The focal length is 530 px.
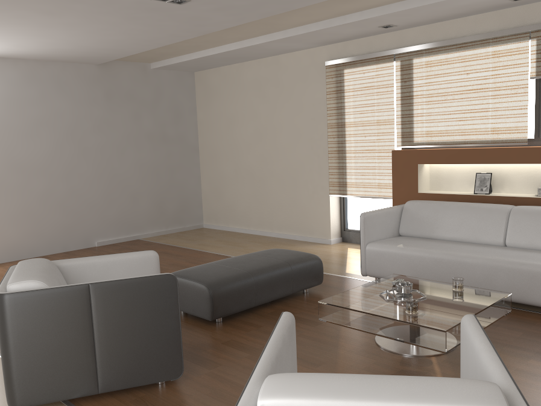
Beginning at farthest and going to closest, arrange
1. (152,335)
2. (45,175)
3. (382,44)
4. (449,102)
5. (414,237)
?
(45,175) > (382,44) > (449,102) > (414,237) > (152,335)

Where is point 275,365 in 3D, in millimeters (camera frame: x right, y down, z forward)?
(18, 528, 1732)

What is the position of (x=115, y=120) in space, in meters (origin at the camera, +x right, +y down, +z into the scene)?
(-2.21, -1.18, 7.67)

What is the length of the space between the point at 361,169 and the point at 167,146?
329 cm

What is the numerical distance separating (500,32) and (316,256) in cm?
278

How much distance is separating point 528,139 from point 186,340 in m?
3.84

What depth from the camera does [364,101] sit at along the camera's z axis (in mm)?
6324

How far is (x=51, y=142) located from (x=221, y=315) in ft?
14.0

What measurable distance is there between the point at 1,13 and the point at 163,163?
154 inches

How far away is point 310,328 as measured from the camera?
3859 mm

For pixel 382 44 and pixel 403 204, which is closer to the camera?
pixel 403 204

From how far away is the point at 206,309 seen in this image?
396 cm

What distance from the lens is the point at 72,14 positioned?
465 centimetres

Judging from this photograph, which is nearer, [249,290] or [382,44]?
[249,290]

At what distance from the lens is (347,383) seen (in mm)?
1405

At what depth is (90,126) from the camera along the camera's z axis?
741 cm

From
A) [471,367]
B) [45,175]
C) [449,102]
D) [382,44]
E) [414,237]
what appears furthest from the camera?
[45,175]

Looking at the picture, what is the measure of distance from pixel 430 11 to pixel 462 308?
3.11m

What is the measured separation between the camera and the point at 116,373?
2.88 meters

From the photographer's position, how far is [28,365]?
272cm

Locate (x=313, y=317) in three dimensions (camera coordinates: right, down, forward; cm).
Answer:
(33, 88, 411)

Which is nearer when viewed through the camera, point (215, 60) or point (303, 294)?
point (303, 294)

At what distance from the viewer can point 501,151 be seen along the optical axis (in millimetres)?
5164
